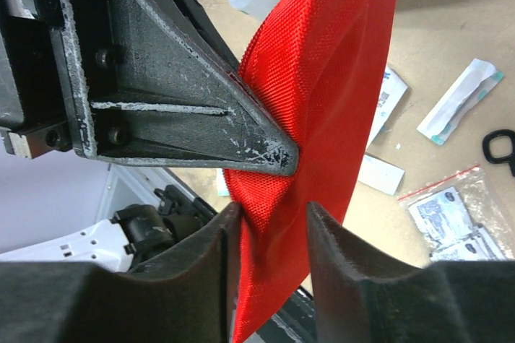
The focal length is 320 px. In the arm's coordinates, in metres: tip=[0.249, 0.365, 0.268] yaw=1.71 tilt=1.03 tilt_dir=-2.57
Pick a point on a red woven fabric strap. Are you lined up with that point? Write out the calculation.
Red woven fabric strap: at (314, 59)
Going straight down, the gripper lands at: (273, 206)
Error right in the image ≈ 0.032 m
Error up in the image ≈ 0.058 m
Image right, in the arm's axes = (cos(yaw), sin(yaw)) = (cos(1.71), sin(1.71)) = (-0.139, 0.990)
Image up, in the arm's axes = (-sin(yaw), cos(yaw)) = (-0.990, -0.139)
Move = error right × image right + error up × image up = 0.032 × (-0.139, 0.990) + 0.058 × (-0.990, -0.139) = (-0.062, 0.024) m
Target = tip + move = (0.249, 0.365) + (-0.062, 0.024) = (0.187, 0.389) m
Distance to move = √((-0.062)² + 0.024²) = 0.066 m
Lined up (within 0.02 m)? 0.066 ≥ 0.02, so no
